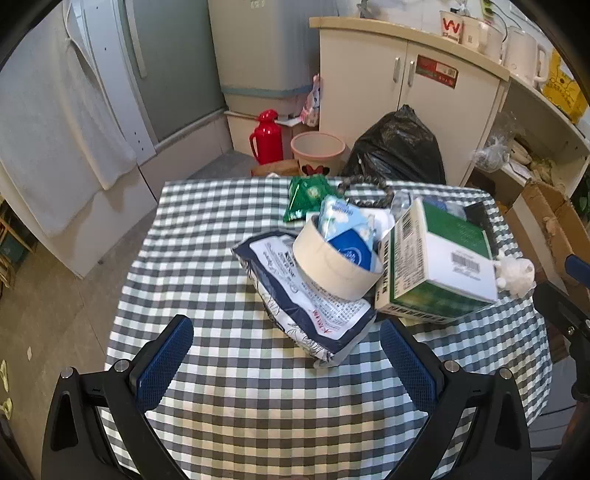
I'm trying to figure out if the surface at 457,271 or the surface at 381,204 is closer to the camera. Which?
Should be the surface at 457,271.
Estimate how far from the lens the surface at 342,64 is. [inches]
Roughly 24.6 inches.
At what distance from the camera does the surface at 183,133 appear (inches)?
39.1 inches or so.
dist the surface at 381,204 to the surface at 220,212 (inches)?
About 8.4 inches.
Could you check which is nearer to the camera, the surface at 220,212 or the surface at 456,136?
The surface at 220,212 is closest.
